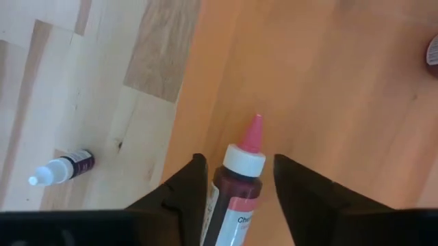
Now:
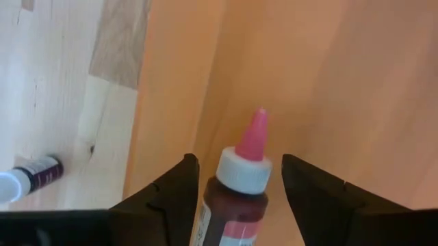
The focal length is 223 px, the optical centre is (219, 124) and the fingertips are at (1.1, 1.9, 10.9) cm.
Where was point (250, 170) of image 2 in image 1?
[249, 159]
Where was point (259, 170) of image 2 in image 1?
[256, 159]
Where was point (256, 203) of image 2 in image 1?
[254, 184]
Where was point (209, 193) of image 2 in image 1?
[217, 177]
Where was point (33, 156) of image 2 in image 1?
[69, 150]
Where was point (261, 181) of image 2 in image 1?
[257, 168]
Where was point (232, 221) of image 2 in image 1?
[235, 197]
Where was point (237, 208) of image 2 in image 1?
[239, 187]
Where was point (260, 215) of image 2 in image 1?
[257, 194]
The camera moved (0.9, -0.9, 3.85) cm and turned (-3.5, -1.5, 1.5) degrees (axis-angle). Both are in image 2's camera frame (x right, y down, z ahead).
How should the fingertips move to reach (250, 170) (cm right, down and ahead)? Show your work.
Same point in image 1: (249, 159)
Lens distortion: small
Corrected for the turn = (249, 159) rotated by (3.5, 1.5, -1.5) degrees = (255, 144)
Disparity in y = 144 − 170 = -26 px
Pixels from centre = 144 − 124 = 20 px
Depth = (focal length × move down − pixels from centre × move ahead) / disparity = (223 × (-0.9) − 20 × 3.85) / (-26) = (-200.7 − 77) / (-26) = -277.7 / (-26) = 10.7 cm
Right of the camera = (x − centre x) × depth / focal length = (250 − 219) × 10.7 / 223 = 1.5 cm
Down from the camera = (y − centre y) × depth / focal length = (170 − 124) × 10.7 / 223 = 2.2 cm
From the fingertips = (right, down, depth) − fingertips = (1.5, 2.2, 10.7) − (1.1, 1.9, 10.9) = (0.4, 0.3, -0.2) cm
Would the fingertips close on that exact spot? yes
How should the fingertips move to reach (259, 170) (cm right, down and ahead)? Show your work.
Same point in image 1: (256, 159)
Lens distortion: small
Corrected for the turn = (256, 159) rotated by (3.5, 1.5, -1.5) degrees = (262, 144)
Disparity in y = 144 − 170 = -26 px
Pixels from centre = 144 − 124 = 20 px
Depth = (focal length × move down − pixels from centre × move ahead) / disparity = (223 × (-0.9) − 20 × 3.85) / (-26) = (-200.7 − 77) / (-26) = -277.7 / (-26) = 10.7 cm
Right of the camera = (x − centre x) × depth / focal length = (259 − 219) × 10.7 / 223 = 1.9 cm
Down from the camera = (y − centre y) × depth / focal length = (170 − 124) × 10.7 / 223 = 2.2 cm
From the fingertips = (right, down, depth) − fingertips = (1.9, 2.2, 10.7) − (1.1, 1.9, 10.9) = (0.8, 0.3, -0.2) cm
Would the fingertips close on that exact spot? yes
